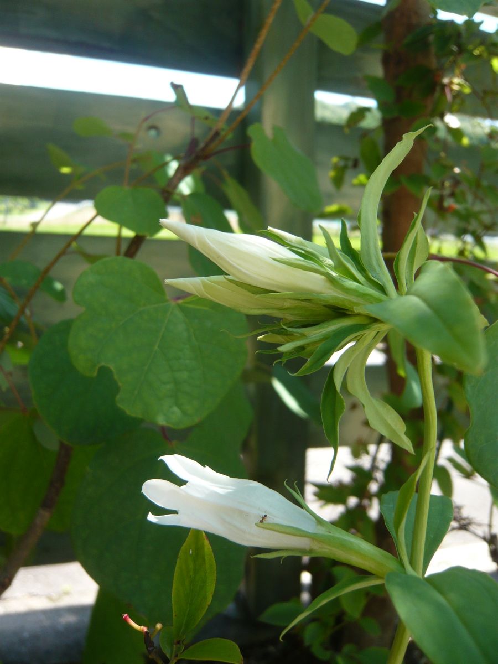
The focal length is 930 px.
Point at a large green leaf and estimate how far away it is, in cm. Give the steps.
Pixel: (136, 538)
Opposite edges: (110, 442), (172, 620)
Size in pixels = √((172 − 110)² + (620 − 442)²) = 188 px
Physical size ≈ 6.2 cm
Distance = focal length × physical size ÷ size in pixels = 930 × 6.2 ÷ 188 = 30.7 cm
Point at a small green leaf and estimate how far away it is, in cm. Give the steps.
Pixel: (155, 343)
Opposite edges: (74, 286), (224, 392)
Size in pixels = √((224 − 74)² + (392 − 286)²) = 184 px
Physical size ≈ 5.7 cm
Distance = focal length × physical size ÷ size in pixels = 930 × 5.7 ÷ 184 = 28.8 cm
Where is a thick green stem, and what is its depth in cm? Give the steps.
Pixel: (430, 461)
Opposite edges: (420, 575), (428, 352)
Size in pixels = √((428 − 420)² + (575 − 352)²) = 223 px
Physical size ≈ 4.7 cm
Distance = focal length × physical size ÷ size in pixels = 930 × 4.7 ÷ 223 = 19.6 cm
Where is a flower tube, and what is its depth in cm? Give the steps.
Pixel: (255, 518)
Opposite edges: (148, 480), (401, 565)
Size in pixels = √((401 − 148)² + (565 − 480)²) = 267 px
Physical size ≈ 5.7 cm
Distance = focal length × physical size ÷ size in pixels = 930 × 5.7 ÷ 267 = 19.9 cm
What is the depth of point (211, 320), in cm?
30.1
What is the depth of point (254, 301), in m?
0.198
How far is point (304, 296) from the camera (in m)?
0.193
